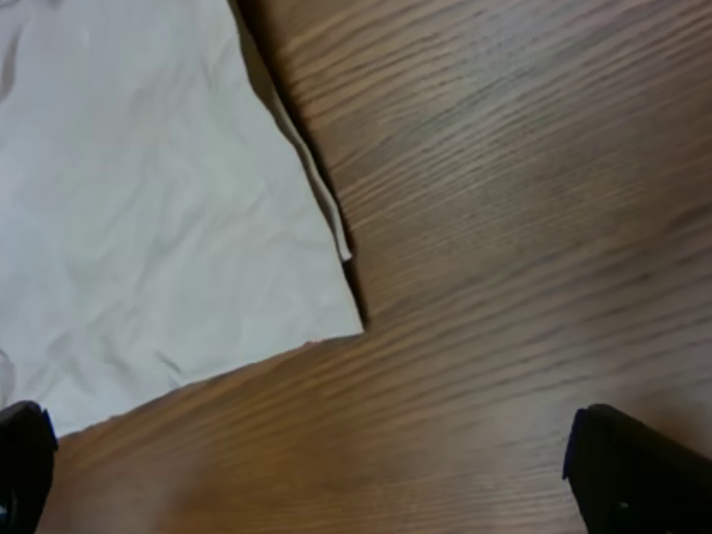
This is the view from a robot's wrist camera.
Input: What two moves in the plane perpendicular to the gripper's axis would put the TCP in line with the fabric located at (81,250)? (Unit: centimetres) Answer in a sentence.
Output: The gripper should go 18.1 cm to the left and 12.3 cm down.
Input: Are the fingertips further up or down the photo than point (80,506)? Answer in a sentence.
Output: The fingertips are further up in the photo.
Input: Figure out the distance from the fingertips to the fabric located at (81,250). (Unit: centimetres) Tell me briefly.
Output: roughly 38.3 cm
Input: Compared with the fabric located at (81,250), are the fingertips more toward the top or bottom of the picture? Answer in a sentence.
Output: The fingertips are closer to the bottom edge than the fabric located at (81,250).
